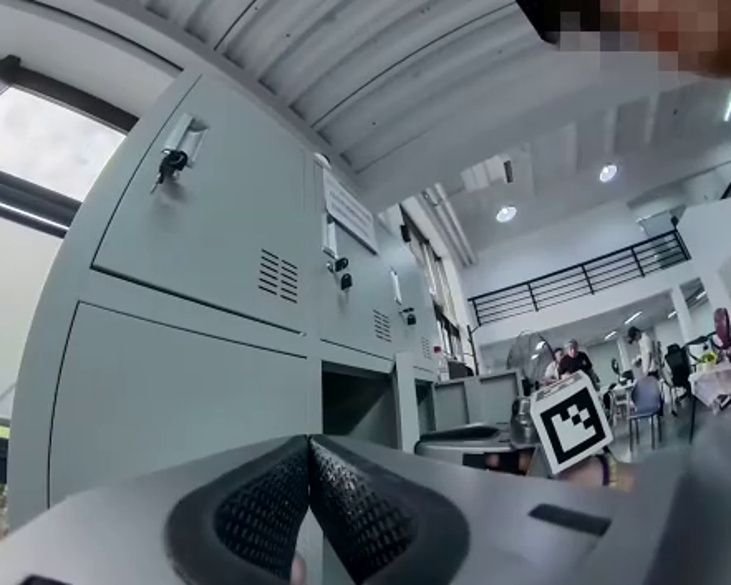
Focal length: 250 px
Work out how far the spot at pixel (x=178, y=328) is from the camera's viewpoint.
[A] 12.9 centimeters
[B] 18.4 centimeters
B
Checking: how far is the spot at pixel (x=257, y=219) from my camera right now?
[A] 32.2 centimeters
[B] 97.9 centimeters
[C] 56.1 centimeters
A
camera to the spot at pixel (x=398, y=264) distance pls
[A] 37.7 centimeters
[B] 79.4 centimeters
B
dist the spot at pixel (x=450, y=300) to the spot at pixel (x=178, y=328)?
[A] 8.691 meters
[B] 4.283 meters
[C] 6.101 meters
C
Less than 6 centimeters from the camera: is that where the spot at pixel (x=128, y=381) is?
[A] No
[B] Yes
A
